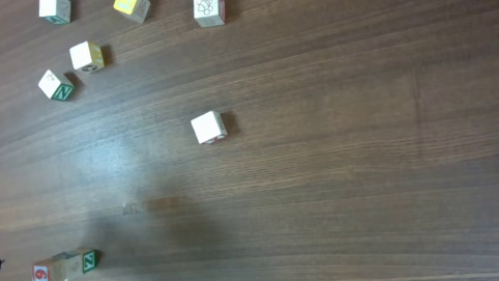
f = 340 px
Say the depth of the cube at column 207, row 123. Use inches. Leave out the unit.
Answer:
15.9
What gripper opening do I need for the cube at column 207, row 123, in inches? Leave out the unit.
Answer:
1.3
